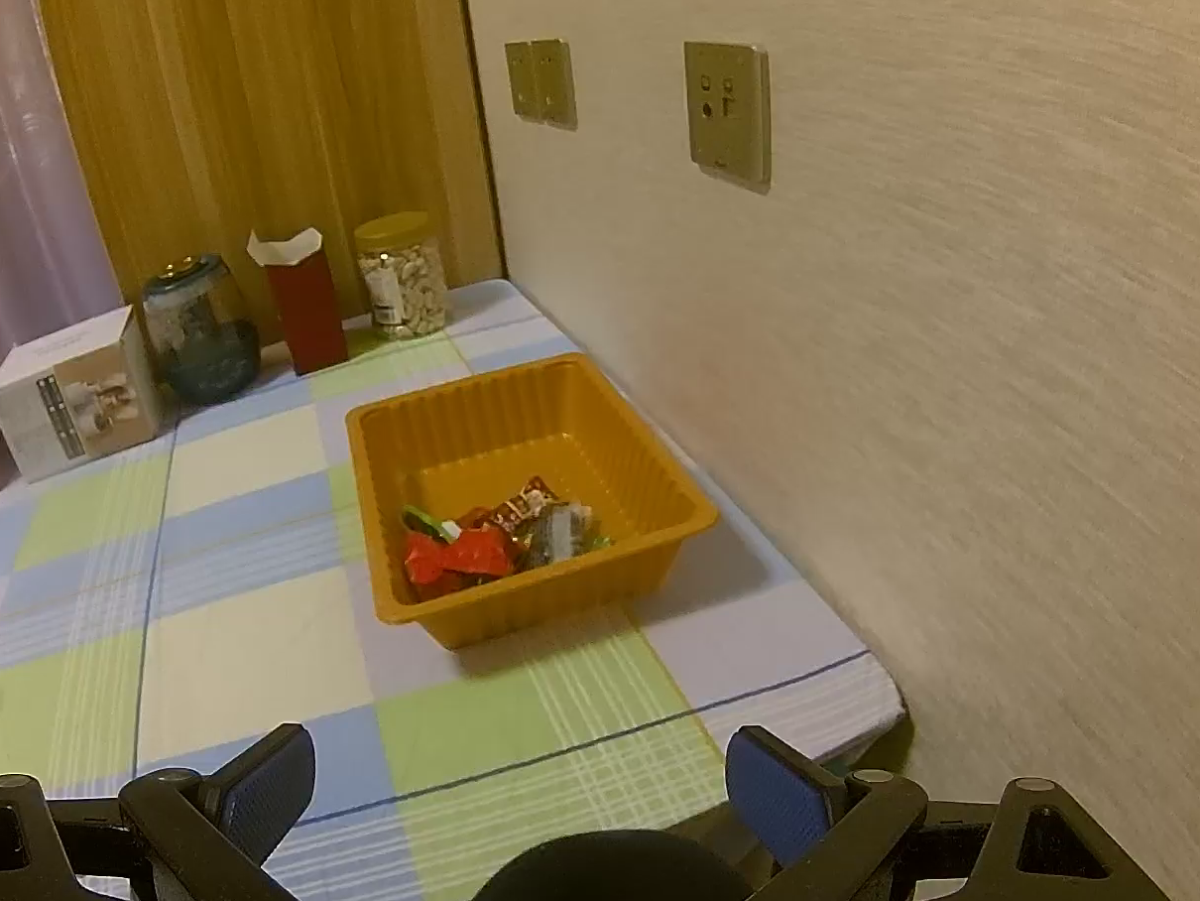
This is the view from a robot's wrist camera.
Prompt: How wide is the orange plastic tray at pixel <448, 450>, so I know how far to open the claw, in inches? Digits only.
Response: 8.5

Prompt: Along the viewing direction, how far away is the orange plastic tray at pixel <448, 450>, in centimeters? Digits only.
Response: 64.8

